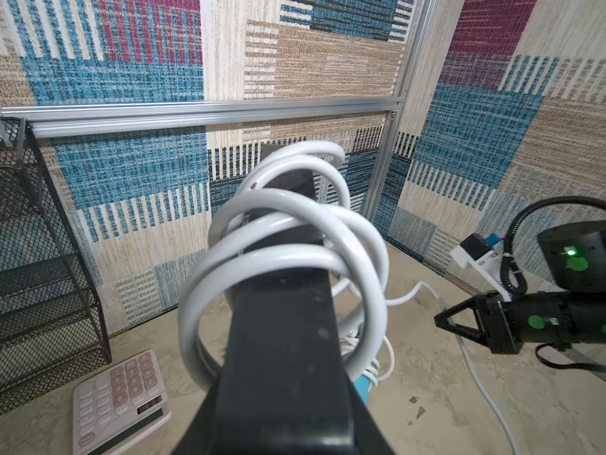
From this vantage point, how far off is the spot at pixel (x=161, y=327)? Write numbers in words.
four hundred eighty-six millimetres
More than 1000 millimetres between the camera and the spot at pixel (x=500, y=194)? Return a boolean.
false
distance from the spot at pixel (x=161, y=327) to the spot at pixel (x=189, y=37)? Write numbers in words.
four hundred seventy-five millimetres
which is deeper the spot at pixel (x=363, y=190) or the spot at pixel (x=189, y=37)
the spot at pixel (x=363, y=190)
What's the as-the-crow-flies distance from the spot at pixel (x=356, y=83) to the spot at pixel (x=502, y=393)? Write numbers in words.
six hundred fifty-three millimetres
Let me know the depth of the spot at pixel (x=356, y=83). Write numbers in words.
six hundred twelve millimetres
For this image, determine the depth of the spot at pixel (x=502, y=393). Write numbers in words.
four hundred ninety-five millimetres
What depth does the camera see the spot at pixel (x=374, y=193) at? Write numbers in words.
eight hundred sixty-five millimetres
